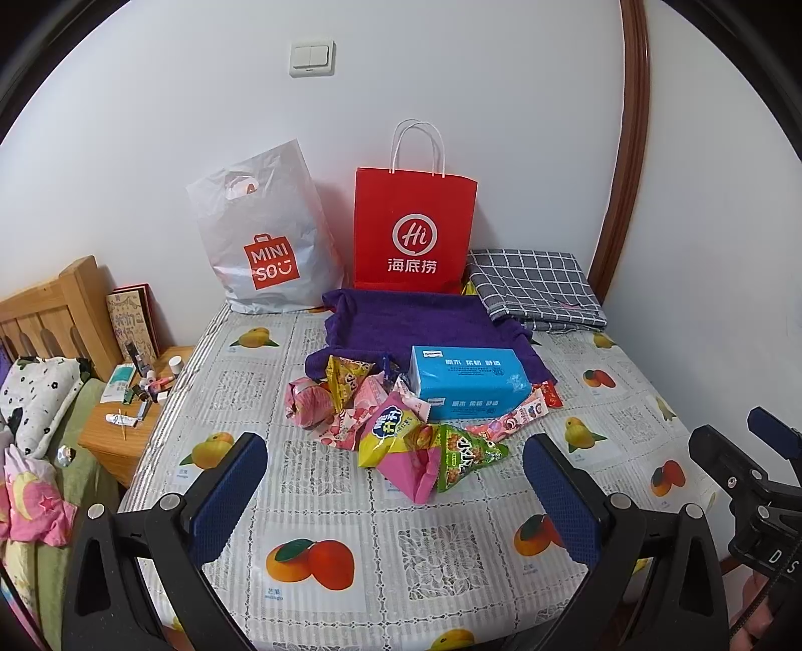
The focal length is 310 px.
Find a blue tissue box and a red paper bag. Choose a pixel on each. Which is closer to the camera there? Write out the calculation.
Blue tissue box: pixel (463, 383), depth ≈ 37.4 cm
Red paper bag: pixel (413, 220), depth ≈ 53.6 cm
Comparison: 37.4 < 53.6
Closer: blue tissue box
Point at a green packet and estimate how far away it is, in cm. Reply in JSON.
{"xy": [466, 453], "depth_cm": 30.6}
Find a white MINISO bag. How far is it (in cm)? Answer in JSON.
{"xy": [268, 245], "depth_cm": 49.4}
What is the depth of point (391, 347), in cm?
51.4
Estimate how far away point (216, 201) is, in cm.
42.1
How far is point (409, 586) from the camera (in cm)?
21.9
